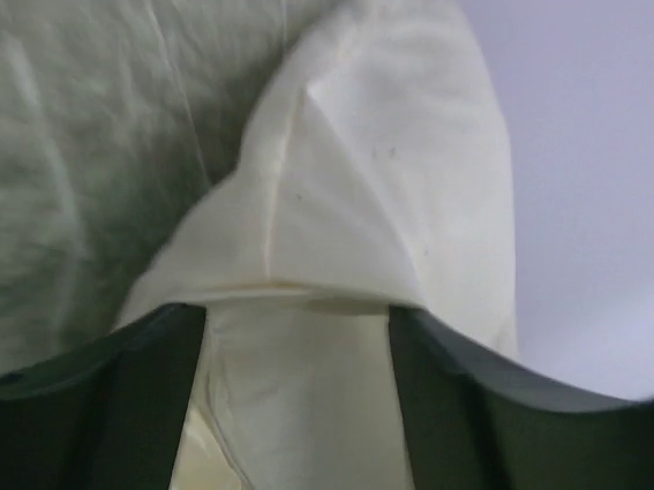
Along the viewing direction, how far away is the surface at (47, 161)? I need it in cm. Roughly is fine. Close to 20 centimeters.
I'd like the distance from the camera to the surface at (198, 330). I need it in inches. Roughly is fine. I'd estimate 6 inches.
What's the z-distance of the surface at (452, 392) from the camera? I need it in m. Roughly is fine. Roughly 0.08 meters from the viewpoint.
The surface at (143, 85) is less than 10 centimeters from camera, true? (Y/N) N
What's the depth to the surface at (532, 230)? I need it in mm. Looks like 798 millimeters.
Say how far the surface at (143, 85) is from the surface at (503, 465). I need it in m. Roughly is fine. About 0.26 meters.
